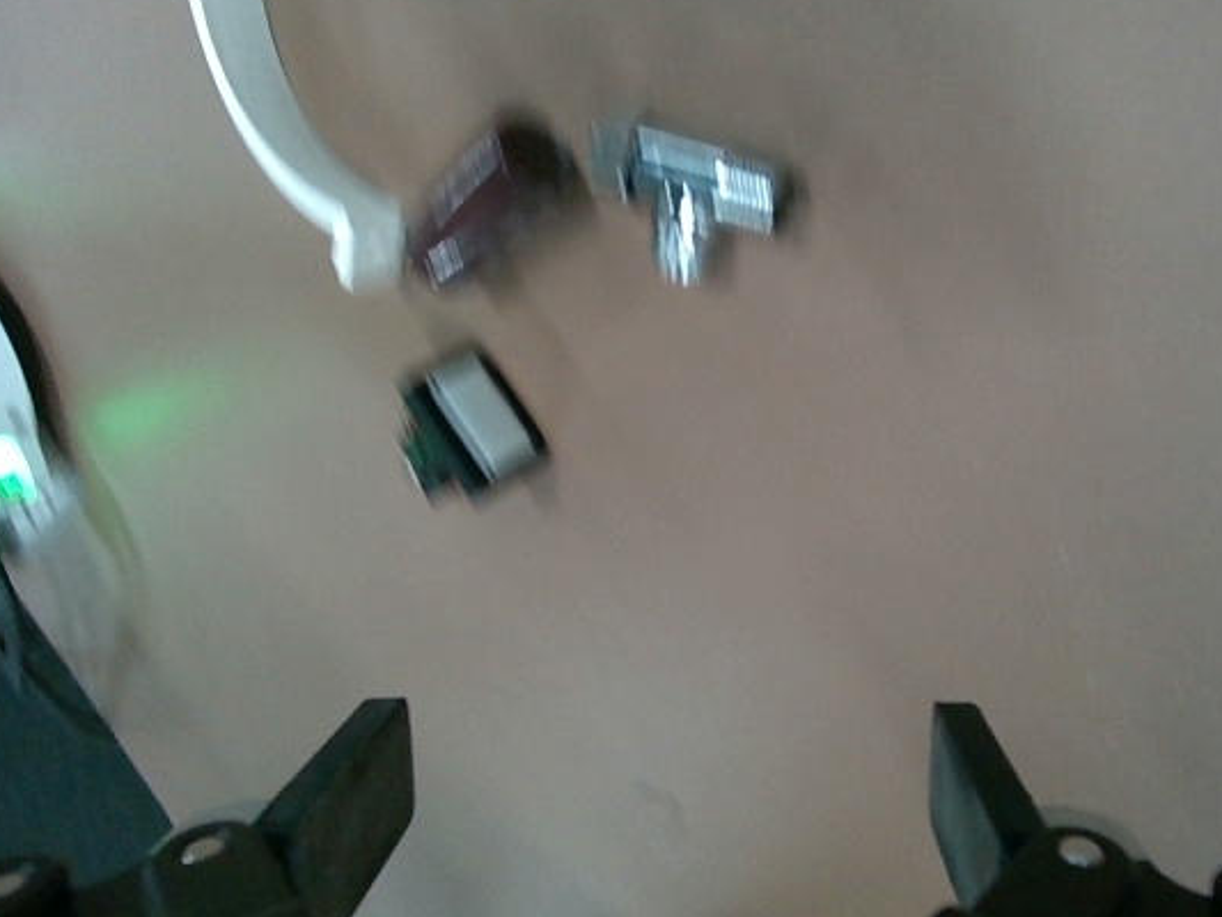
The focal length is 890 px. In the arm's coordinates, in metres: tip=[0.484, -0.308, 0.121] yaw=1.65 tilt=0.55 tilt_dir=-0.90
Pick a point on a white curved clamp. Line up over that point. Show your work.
White curved clamp: at (335, 205)
Going straight down, the gripper lands at: (881, 481)
Gap right in the picture ≈ -0.192 m
Gap up in the picture ≈ 0.073 m
Picture right, in the arm's axes = (cos(yaw), sin(yaw)) = (cos(1.65), sin(1.65)) = (-0.079, 0.997)
Picture up, in the arm's axes = (-sin(yaw), cos(yaw)) = (-0.997, -0.079)
Move = gap right · picture right + gap up · picture up = -0.192 · (-0.079, 0.997) + 0.073 · (-0.997, -0.079) = (-0.058, -0.197) m
Goal = tip + move = (0.484, -0.308) + (-0.058, -0.197) = (0.426, -0.505) m
Distance to move = √((-0.058)² + (-0.197)²) = 0.205 m
Lined up before moving (within 0.02 m)? 0.205 ≥ 0.02, so no
